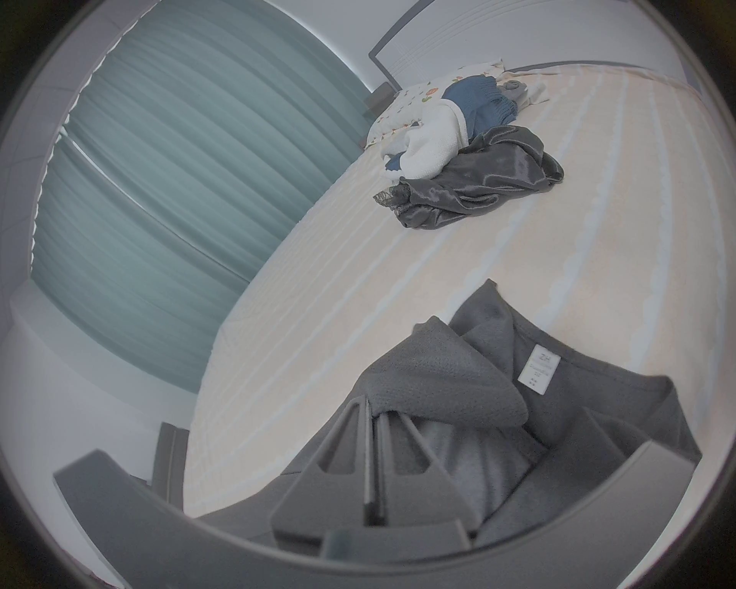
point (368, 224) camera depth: 40.5 centimeters.
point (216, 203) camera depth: 104.9 centimeters.
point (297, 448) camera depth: 20.9 centimeters.
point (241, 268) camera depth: 131.9 centimeters.
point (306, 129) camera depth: 105.9 centimeters.
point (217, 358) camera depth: 79.8 centimeters.
